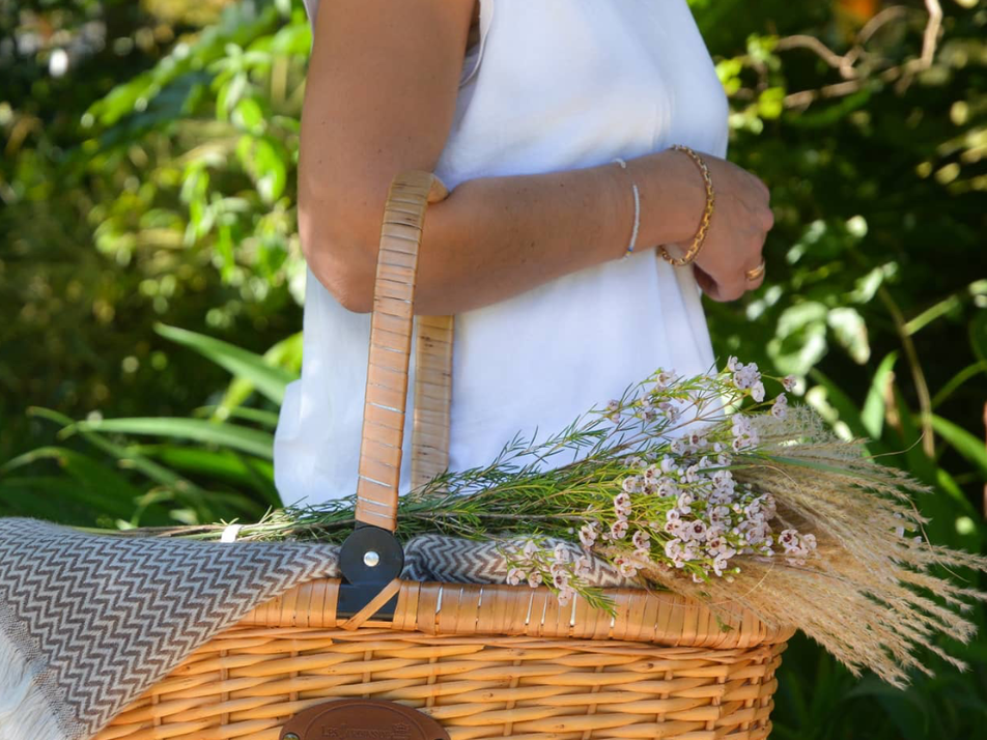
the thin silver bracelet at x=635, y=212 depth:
111.5 cm
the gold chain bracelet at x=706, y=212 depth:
115.7 cm
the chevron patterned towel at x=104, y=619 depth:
102.9 cm
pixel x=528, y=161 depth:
113.2 cm
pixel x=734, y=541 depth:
101.0 cm
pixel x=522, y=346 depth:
114.7 cm
